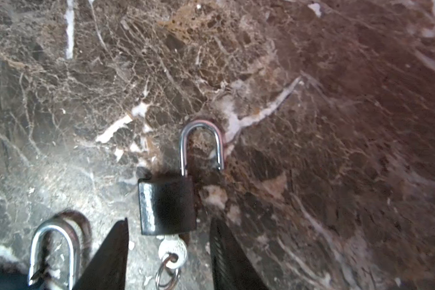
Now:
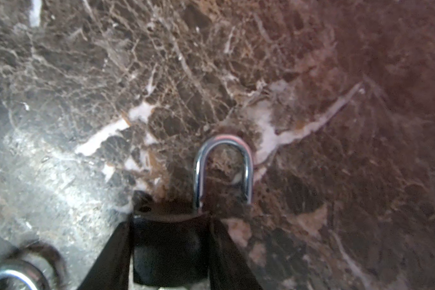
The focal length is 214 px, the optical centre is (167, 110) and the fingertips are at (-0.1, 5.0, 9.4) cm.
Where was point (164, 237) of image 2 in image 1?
[161, 194]
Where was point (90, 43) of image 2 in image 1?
[105, 66]
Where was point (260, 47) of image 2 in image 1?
[220, 58]
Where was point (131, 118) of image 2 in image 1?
[133, 114]
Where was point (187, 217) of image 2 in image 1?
[177, 180]
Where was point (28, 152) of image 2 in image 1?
[64, 142]
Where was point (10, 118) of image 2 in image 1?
[53, 119]
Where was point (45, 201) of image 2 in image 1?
[75, 177]
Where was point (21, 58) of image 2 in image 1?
[61, 79]
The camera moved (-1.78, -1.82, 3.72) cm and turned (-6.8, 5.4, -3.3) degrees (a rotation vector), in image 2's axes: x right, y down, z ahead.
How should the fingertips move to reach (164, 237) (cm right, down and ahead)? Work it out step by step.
Match in image 1: (161, 194)
Lens distortion: small
Without the rotation = (161, 194) rotated by (6.8, -5.4, 3.3) degrees = (137, 165)
Parallax in y = 165 − 237 = -72 px
Pixels from centre = 165 − 110 = 55 px
Depth = (focal length × move down − pixels from centre × move ahead) / parallax = (214 × (-1.82) − 55 × 3.72) / (-72) = (-389.48 − 204.6) / (-72) = -594.08 / (-72) = 8.3 cm
Right of the camera ≈ -0.1 cm
Down from the camera ≈ 4.6 cm
Offset = (right, down, depth) − fingertips = (-0.1, 4.6, 8.3) − (-0.1, 5.0, 9.4) = (0.0, -0.4, -1.1) cm
Would closing now pinch that exact spot? yes
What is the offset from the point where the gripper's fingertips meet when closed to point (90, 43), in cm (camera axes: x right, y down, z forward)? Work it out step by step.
Match in image 1: (105, 66)
Lens distortion: small, but non-square pixels can throw off triangulation
Estimated depth ≈ 9.3 cm
Right of the camera ≈ -3.3 cm
Down from the camera ≈ -2.7 cm
Offset = (right, down, depth) − fingertips = (-3.3, -2.7, 9.3) − (-0.1, 5.0, 9.4) = (-3.2, -7.7, -0.1) cm
Would closing now pinch that exact spot? no
